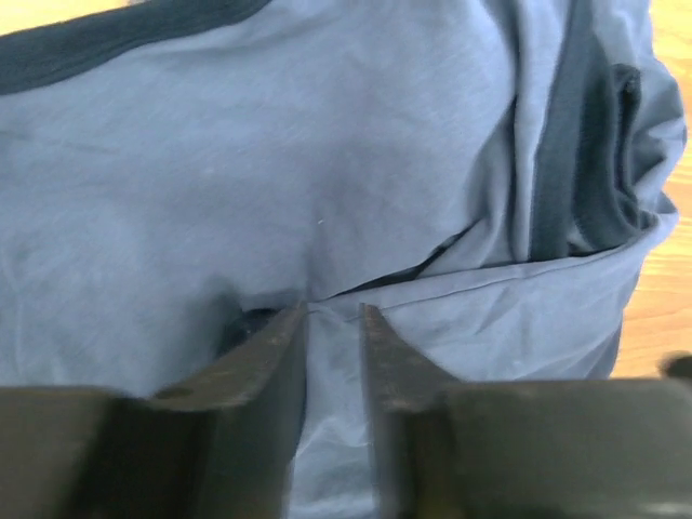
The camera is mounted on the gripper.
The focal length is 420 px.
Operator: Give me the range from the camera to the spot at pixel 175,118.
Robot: roughly 15.5 centimeters
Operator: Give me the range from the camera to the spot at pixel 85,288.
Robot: roughly 15.2 centimeters
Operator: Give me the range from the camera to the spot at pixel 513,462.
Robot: roughly 3.0 centimeters
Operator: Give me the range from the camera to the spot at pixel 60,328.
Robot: roughly 15.1 centimeters
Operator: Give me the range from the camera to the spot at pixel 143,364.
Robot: roughly 16.5 centimeters
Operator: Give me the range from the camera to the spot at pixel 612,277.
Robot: roughly 17.0 centimeters
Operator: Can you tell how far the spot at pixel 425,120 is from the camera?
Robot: roughly 13.6 centimeters
